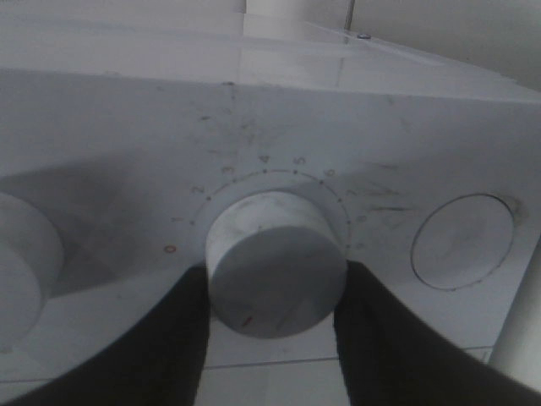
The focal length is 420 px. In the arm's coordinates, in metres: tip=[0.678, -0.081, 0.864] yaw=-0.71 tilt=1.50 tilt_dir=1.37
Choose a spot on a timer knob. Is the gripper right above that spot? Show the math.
Timer knob: pixel (275, 249)
Where the gripper would land: (271, 297)
Gap right in the picture: about 0.025 m
Gap up in the picture: about 0.000 m
Picture right, in the arm's axes = (cos(yaw), sin(yaw)) = (cos(-0.71), sin(-0.71)) = (0.758, -0.652)
Picture up, in the arm's axes = (-sin(yaw), cos(yaw)) = (0.652, 0.758)
Move = gap right * picture right + gap up * picture up = 0.025 * (0.758, -0.652) + 0.000 * (0.652, 0.758) = (0.019, -0.016) m
Goal = tip + move = (0.678, -0.081) + (0.019, -0.016) = (0.697, -0.097) m
Distance to move = sqrt(0.019^2 + (-0.016)^2) = 0.025 m
Lined up (within 0.02 m)? 0.025 >= 0.02, so no
